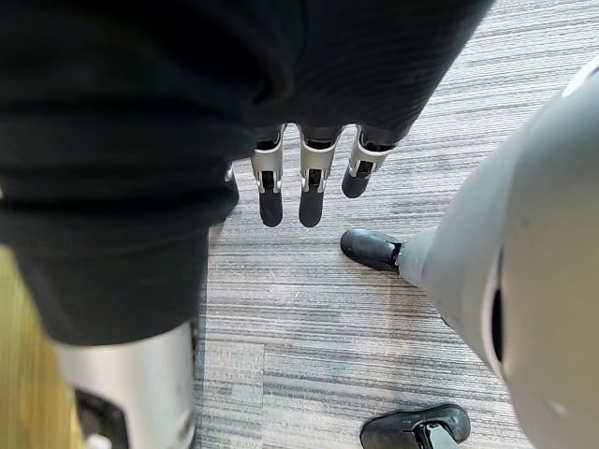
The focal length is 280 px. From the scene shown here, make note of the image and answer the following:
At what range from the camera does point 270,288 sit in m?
0.598

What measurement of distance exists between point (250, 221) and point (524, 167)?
0.554 metres

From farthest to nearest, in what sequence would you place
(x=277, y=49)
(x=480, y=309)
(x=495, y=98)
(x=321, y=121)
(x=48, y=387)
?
(x=495, y=98) > (x=48, y=387) > (x=480, y=309) > (x=321, y=121) > (x=277, y=49)

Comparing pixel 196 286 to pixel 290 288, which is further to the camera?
pixel 290 288

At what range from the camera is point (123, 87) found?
0.040 m

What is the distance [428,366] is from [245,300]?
1.206ft

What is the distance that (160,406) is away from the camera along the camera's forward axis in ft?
0.202

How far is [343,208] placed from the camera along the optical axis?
566mm

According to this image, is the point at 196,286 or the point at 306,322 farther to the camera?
the point at 306,322

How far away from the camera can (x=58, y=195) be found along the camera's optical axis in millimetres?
42

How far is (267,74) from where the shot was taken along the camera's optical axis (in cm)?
5.2

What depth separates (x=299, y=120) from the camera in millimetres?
73

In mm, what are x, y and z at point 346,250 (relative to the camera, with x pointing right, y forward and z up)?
(107, 545, -29)

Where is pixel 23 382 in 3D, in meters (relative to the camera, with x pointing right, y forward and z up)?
(-0.323, 0.339, -0.178)

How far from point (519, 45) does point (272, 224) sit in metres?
0.621

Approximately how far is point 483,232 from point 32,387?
0.498 meters

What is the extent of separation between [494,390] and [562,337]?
1.650 ft

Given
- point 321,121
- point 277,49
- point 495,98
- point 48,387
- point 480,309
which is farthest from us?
point 495,98

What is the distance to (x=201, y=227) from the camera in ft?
0.187

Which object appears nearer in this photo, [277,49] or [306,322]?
[277,49]

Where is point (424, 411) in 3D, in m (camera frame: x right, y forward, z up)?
(0.232, 0.494, -0.306)

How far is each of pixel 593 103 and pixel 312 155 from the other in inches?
3.60

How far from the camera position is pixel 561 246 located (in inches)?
3.34
